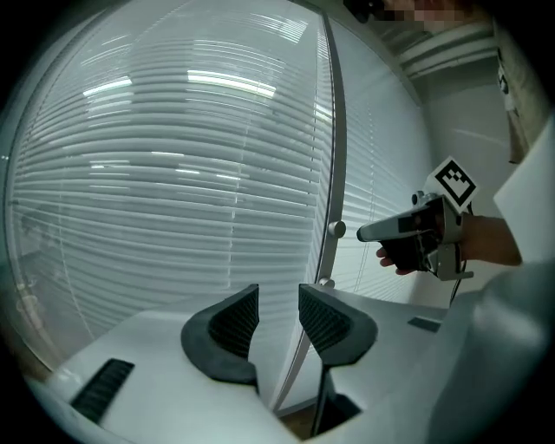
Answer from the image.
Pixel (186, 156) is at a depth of 7in.
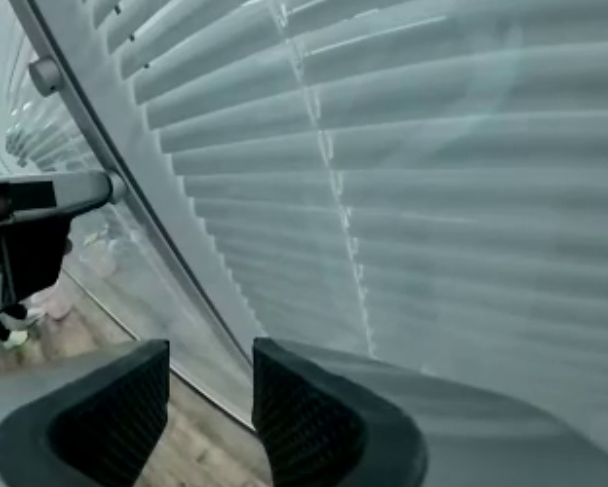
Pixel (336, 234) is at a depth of 7in.
